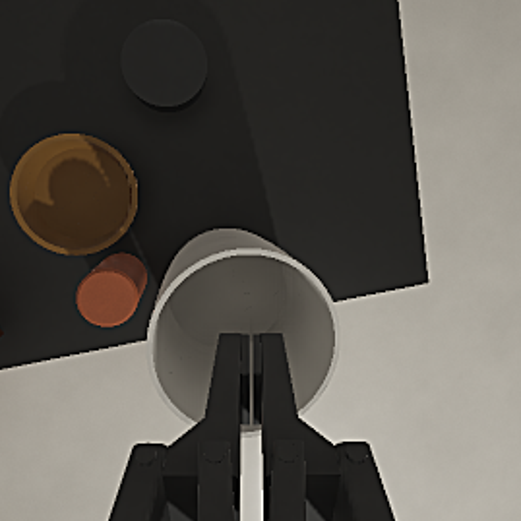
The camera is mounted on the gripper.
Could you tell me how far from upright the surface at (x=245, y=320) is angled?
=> 90 deg
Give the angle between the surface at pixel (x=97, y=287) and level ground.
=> 1 deg
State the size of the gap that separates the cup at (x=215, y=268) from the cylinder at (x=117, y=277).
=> 0.010 m
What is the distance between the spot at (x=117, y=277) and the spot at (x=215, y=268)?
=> 0.068 m
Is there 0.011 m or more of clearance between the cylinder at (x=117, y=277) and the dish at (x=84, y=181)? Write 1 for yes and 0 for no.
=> 0
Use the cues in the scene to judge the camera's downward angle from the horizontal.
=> 76 deg
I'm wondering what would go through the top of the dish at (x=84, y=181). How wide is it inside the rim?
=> 0.061 m
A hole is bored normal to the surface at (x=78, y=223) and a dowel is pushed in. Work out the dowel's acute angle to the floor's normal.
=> 0 deg
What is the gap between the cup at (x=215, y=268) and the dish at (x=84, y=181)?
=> 0.032 m
